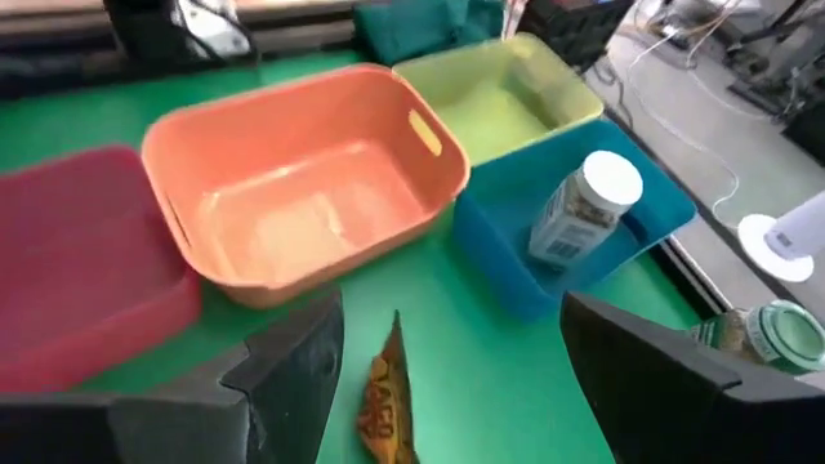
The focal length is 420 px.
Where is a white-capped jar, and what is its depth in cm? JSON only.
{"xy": [587, 210], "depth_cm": 29.6}
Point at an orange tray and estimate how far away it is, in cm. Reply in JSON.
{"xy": [299, 193], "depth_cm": 36.2}
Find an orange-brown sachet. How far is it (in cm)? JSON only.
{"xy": [384, 402], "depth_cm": 21.9}
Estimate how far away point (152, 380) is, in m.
0.271
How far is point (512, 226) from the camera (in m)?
0.392
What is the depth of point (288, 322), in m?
0.083
